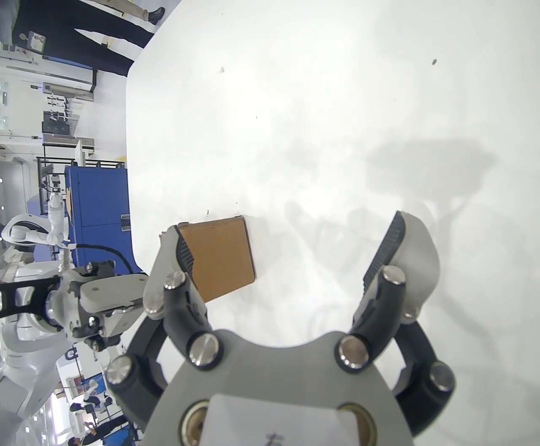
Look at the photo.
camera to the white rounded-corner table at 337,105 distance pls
17.7 cm.
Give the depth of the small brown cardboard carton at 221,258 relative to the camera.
22.5 cm.
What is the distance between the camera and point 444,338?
13.7 cm.
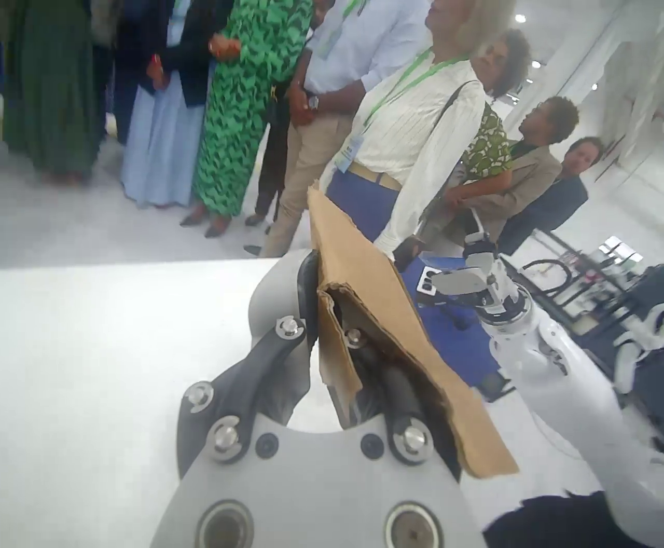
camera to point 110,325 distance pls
40.1 cm.
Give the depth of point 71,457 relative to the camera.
26.7 cm.
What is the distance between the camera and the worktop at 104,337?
38.5 cm.
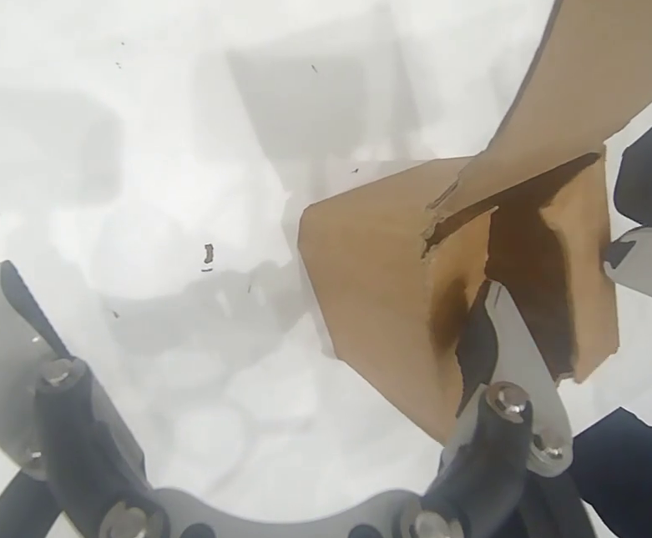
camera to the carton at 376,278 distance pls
12.8 cm.
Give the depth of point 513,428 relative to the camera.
8.1 cm.
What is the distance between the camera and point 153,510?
5.8 cm.
